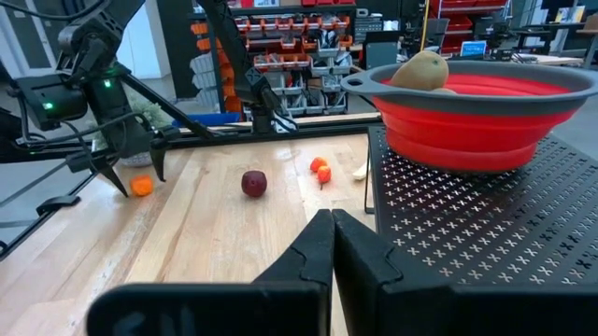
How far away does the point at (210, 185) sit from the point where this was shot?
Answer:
580 millimeters
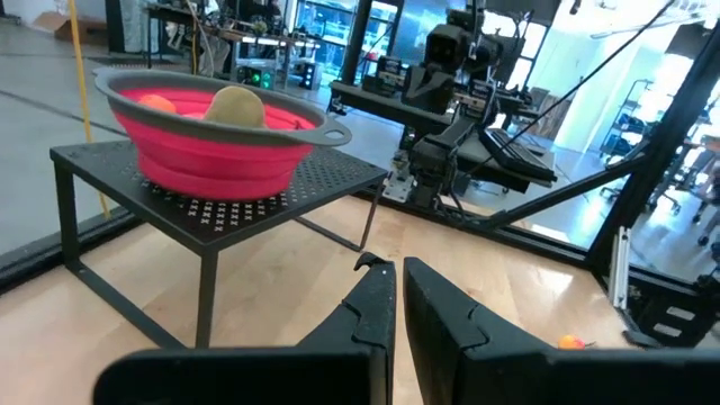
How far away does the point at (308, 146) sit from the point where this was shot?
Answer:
322 millimeters
